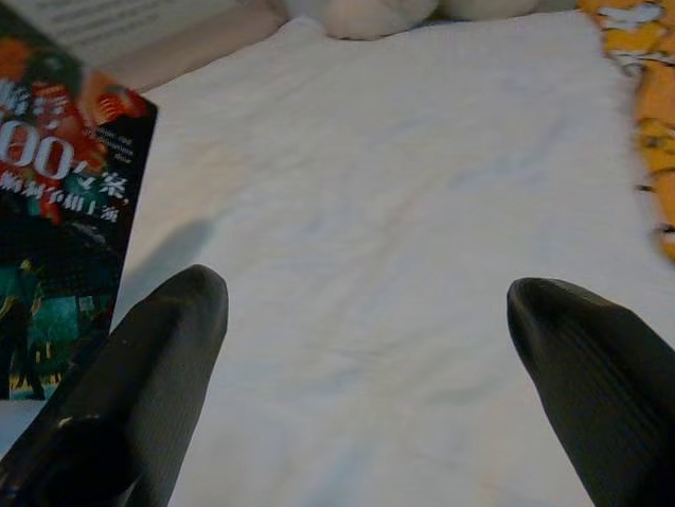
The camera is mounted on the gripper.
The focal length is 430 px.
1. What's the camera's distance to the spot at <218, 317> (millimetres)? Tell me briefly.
About 98 mm.
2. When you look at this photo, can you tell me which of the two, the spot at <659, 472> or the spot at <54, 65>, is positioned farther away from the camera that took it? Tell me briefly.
The spot at <54, 65> is the farther one.
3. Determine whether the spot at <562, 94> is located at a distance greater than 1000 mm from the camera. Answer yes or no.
no
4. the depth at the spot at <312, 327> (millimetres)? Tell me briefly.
It's about 267 mm away.
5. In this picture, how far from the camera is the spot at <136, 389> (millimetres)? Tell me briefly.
Looks like 60 mm.
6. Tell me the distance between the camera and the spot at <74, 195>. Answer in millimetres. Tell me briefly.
250 mm, roughly.
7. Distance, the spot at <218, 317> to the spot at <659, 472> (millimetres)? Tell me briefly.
Estimated: 83 mm.
